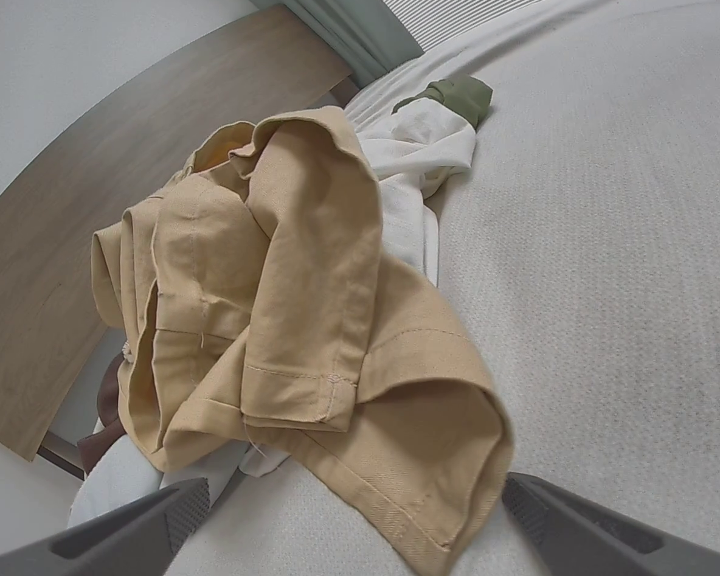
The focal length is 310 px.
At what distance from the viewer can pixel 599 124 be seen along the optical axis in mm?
144

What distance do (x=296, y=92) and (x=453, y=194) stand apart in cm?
96.3

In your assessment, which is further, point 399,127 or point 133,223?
point 399,127

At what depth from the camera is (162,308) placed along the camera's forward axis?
4.44 inches

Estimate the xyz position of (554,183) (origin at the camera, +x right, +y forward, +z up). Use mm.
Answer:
(95, 140, 53)

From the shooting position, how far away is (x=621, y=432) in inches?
2.45

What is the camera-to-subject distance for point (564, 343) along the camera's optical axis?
0.294ft

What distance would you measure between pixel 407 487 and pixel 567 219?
12.4 centimetres

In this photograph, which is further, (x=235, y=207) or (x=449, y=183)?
(x=449, y=183)

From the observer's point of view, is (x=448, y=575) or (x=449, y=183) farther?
(x=449, y=183)

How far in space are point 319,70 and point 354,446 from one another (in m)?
1.21

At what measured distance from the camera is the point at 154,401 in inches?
4.68

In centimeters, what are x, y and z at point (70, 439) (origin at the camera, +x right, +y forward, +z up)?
(-66.0, 50.0, -32.3)

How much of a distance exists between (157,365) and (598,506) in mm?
150

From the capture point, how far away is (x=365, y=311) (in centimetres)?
12.8

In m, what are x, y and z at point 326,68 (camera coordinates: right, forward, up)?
(-0.113, 1.009, 0.781)

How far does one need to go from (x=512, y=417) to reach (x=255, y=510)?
12.5 centimetres

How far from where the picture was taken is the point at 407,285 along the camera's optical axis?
123 millimetres

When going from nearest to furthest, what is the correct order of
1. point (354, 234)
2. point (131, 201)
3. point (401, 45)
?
1. point (354, 234)
2. point (131, 201)
3. point (401, 45)

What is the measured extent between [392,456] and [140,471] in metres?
0.17

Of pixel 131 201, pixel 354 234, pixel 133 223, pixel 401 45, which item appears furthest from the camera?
pixel 401 45

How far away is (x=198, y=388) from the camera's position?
0.356ft

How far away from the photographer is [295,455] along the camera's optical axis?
128 mm
